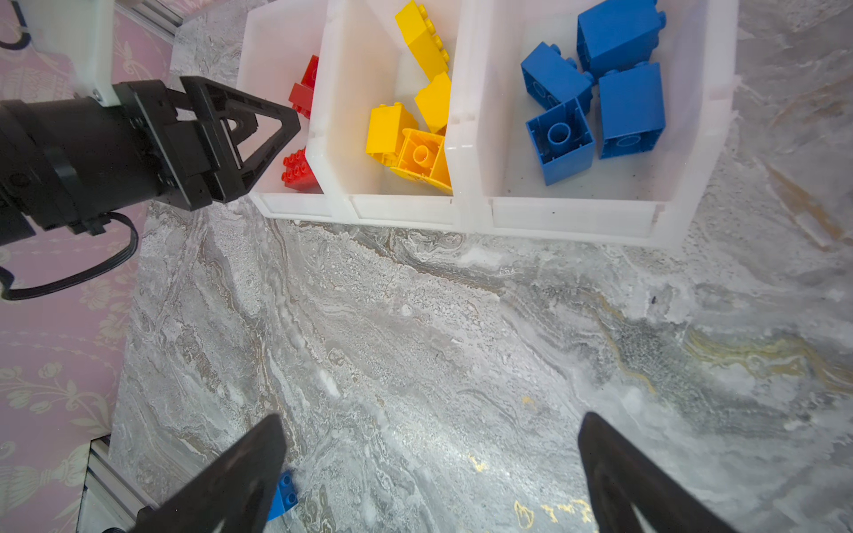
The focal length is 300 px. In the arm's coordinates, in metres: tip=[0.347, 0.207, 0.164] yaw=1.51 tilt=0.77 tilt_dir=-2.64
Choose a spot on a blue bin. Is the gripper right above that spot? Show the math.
Blue bin: pixel (573, 217)
Going straight down, the gripper lands at: (515, 361)
Gap right in the picture ~ 0.047 m
Gap up in the picture ~ 0.088 m
Picture right, in the arm's axes = (cos(yaw), sin(yaw)) = (cos(1.51), sin(1.51)) = (0.061, 0.998)
Picture up, in the arm's axes = (-sin(yaw), cos(yaw)) = (-0.998, 0.061)
Move = gap right * picture right + gap up * picture up = 0.047 * (0.061, 0.998) + 0.088 * (-0.998, 0.061) = (-0.085, 0.052) m
New position = tip + move = (0.347, 0.207) + (-0.085, 0.052) = (0.262, 0.259) m
Length of the move = sqrt((-0.085)**2 + 0.052**2) = 0.100 m
Lined up (within 0.02 m)? 0.100 >= 0.02, so no
